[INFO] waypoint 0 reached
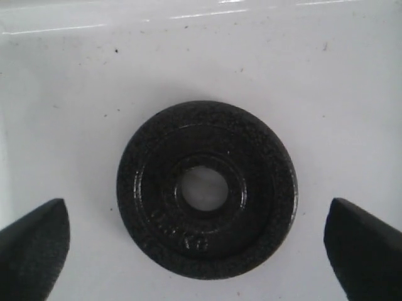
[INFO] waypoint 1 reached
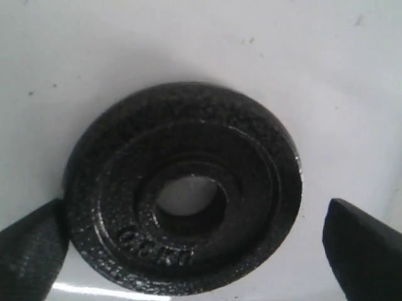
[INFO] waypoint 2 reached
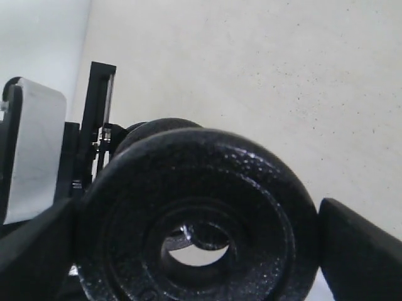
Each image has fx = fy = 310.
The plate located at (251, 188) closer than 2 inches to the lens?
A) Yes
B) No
B) No
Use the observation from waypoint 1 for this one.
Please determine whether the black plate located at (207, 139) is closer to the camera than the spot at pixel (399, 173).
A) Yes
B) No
A) Yes
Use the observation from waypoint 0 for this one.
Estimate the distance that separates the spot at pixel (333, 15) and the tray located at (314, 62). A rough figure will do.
1 inch
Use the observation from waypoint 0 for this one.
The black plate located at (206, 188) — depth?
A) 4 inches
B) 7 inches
B) 7 inches
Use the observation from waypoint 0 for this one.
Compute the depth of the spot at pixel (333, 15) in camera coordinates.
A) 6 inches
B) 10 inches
A) 6 inches
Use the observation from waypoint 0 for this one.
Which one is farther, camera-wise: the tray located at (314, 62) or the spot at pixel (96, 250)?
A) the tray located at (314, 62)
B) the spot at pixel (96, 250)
B) the spot at pixel (96, 250)
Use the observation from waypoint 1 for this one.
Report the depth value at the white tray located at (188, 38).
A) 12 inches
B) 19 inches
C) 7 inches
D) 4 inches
D) 4 inches
